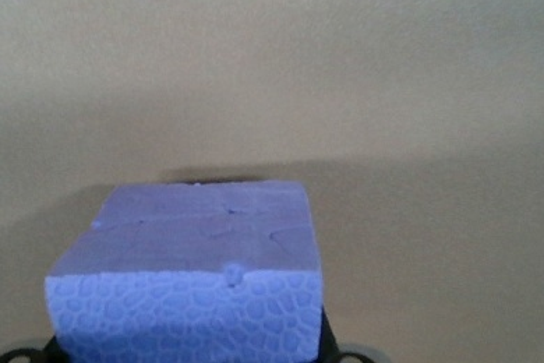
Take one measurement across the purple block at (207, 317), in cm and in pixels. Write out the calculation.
Physical size ≈ 5.8 cm
Edges: (53, 322), (320, 315)
Size in the image = √((320 − 53)² + (322 − 315)²) = 267 px
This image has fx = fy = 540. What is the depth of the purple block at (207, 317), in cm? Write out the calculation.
Depth = focal length × physical size / size in the image = 540 × 5.8 / 267 = 11.7 cm
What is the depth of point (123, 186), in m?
0.169
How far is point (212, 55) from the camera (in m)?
0.185
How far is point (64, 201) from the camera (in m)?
0.191
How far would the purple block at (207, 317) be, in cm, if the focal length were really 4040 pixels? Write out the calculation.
Depth = focal length × physical size / size in the image = 4040 × 5.8 / 267 = 87.8 cm
